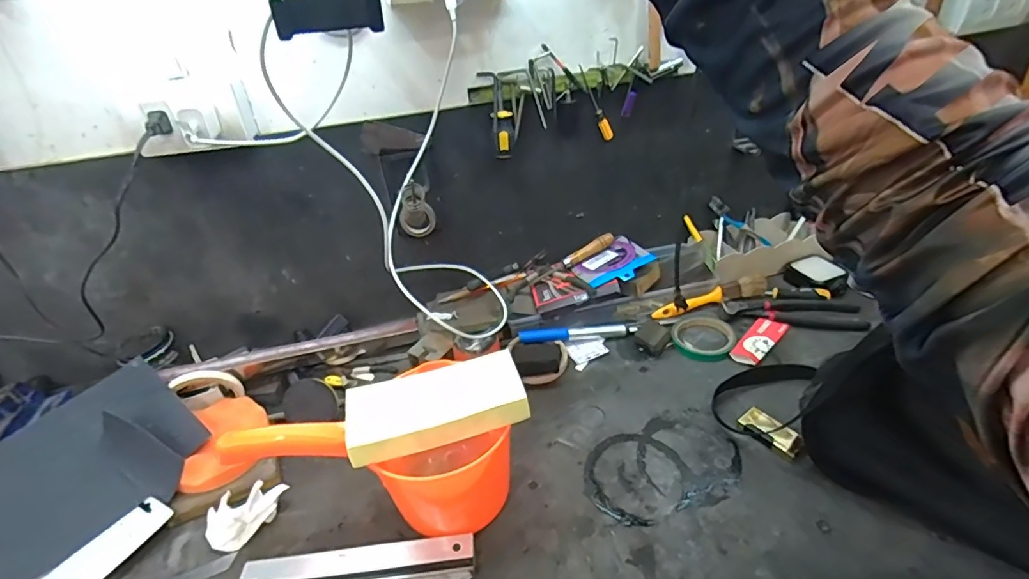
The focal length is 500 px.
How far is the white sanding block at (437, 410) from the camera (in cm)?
48.9
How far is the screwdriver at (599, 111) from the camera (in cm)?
71.9
